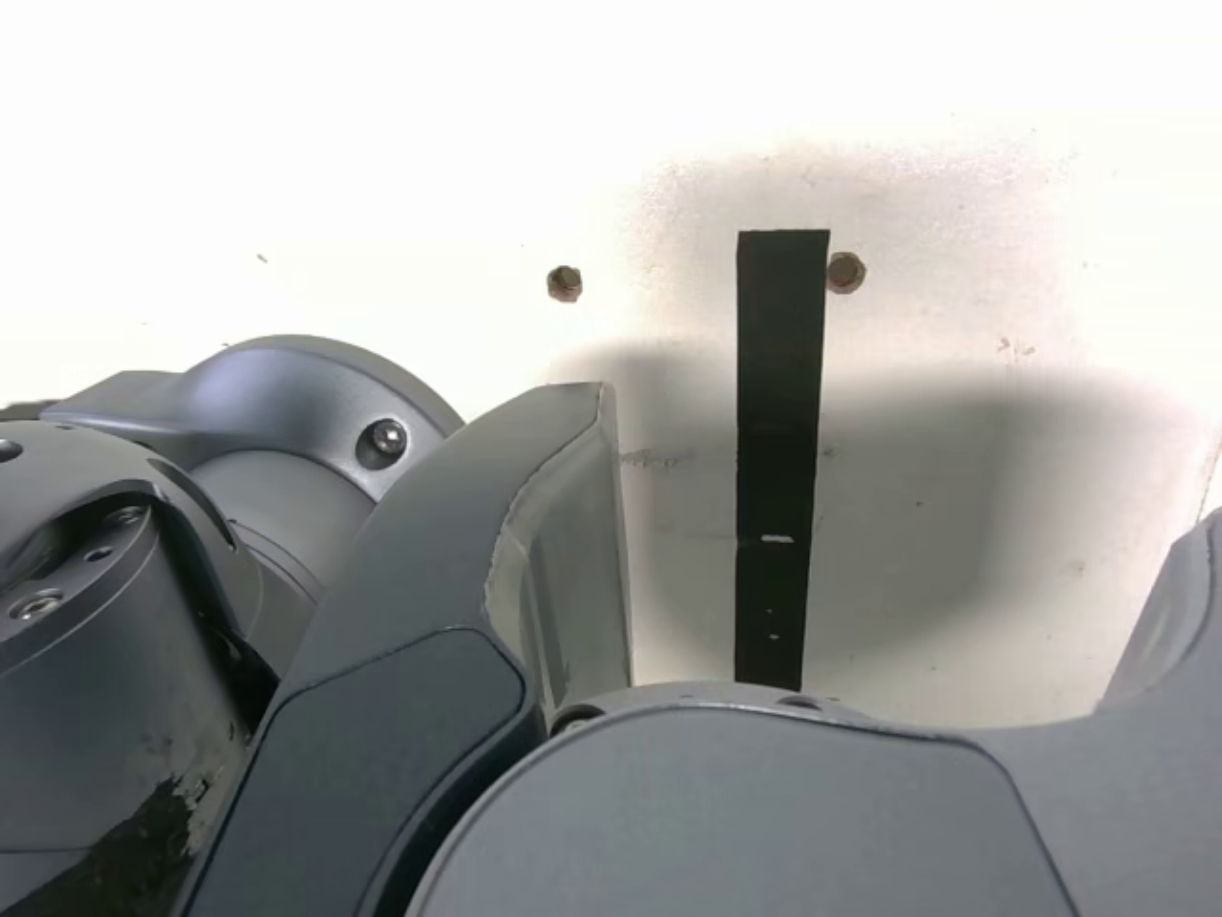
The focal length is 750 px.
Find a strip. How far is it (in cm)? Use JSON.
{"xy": [783, 266], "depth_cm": 16.9}
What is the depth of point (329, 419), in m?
0.188
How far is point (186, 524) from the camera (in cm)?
12.8
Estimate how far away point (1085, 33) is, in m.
0.140
